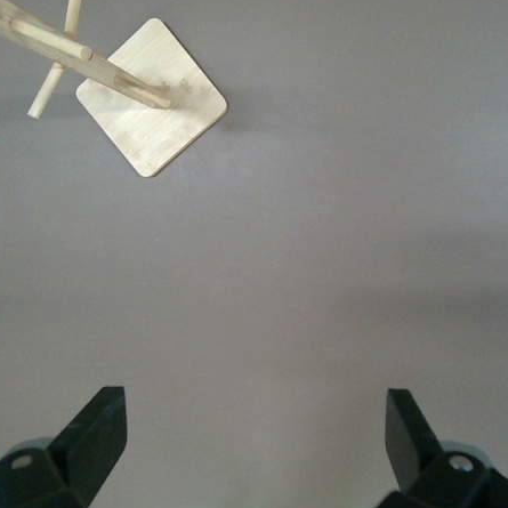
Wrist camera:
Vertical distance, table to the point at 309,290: 0 centimeters
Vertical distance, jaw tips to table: 47 centimeters
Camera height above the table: 63 centimeters
